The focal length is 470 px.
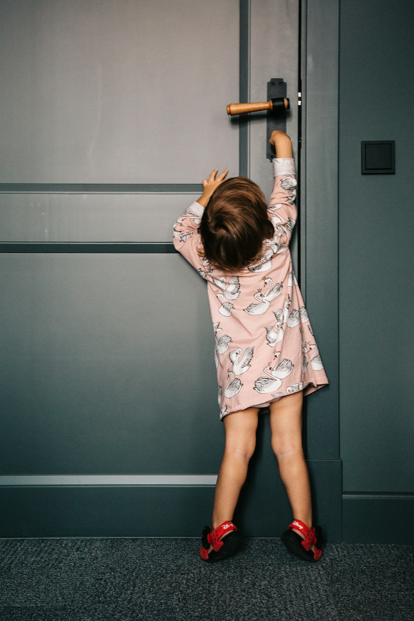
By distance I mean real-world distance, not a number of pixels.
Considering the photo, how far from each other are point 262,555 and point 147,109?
3.86 feet

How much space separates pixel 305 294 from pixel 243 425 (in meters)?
0.37

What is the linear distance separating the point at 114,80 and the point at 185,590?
125 cm

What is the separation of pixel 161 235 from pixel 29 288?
15.0 inches

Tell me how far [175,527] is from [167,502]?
0.07 metres

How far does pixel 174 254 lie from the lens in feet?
4.17

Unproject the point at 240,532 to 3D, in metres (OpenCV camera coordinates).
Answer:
(0.09, 0.58, 1.25)

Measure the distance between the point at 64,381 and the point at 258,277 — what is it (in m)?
0.59

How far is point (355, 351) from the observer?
49.1 inches

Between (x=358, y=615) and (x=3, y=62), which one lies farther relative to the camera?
(x=3, y=62)

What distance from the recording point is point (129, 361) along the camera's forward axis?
50.3 inches

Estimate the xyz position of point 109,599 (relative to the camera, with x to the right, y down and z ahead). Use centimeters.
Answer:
(-20, 61, 99)

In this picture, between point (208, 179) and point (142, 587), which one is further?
point (208, 179)

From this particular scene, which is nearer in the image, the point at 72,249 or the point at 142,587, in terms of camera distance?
the point at 142,587

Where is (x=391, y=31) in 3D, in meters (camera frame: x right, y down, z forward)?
(0.47, -0.72, 1.22)

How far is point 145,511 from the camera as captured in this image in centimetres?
125

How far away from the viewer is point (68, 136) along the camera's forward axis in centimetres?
126

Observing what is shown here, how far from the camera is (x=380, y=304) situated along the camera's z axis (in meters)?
1.24

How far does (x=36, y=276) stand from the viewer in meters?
1.27

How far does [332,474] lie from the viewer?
4.06 feet

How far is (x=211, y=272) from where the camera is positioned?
47.4 inches
